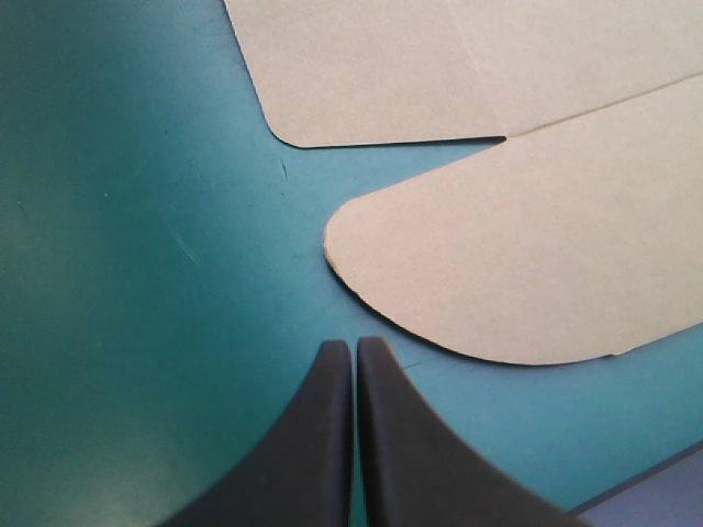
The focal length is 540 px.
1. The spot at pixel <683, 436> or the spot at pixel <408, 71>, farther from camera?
spot at pixel <408, 71>
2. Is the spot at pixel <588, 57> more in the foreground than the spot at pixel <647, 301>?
No.
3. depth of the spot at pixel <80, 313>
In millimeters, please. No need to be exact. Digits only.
224
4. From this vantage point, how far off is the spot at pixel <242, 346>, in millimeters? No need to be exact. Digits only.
218
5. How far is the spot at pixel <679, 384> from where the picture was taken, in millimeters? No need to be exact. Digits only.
208
